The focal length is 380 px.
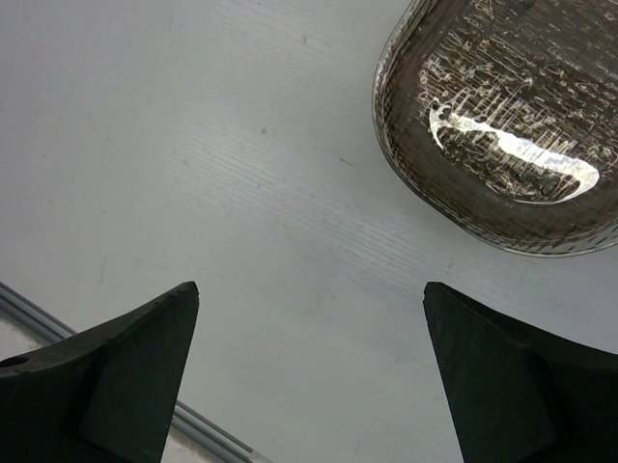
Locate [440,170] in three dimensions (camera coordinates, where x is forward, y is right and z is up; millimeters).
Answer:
(205, 69, 35)

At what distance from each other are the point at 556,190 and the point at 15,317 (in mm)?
505

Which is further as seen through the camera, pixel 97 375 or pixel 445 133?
pixel 445 133

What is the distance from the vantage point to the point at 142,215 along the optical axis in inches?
12.53

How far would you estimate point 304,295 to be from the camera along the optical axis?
0.286 metres

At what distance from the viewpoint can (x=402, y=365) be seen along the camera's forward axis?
27.3cm

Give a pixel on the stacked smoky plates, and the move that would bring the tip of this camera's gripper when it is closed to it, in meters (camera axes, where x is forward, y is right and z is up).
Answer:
(502, 125), offset (0.047, 0.100, 0.079)

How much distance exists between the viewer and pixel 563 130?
189mm

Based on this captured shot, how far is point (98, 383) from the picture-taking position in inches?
3.20

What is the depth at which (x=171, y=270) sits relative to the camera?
1.057ft

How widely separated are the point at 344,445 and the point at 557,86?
290mm

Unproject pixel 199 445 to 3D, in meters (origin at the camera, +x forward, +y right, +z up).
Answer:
(0.357, -0.109, -0.201)

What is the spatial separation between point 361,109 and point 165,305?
177mm

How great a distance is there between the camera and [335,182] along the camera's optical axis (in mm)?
258

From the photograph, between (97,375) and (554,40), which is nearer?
(97,375)

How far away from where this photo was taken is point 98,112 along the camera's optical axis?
30.8 centimetres

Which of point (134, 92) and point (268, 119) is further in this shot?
point (134, 92)

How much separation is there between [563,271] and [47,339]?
1.544 feet
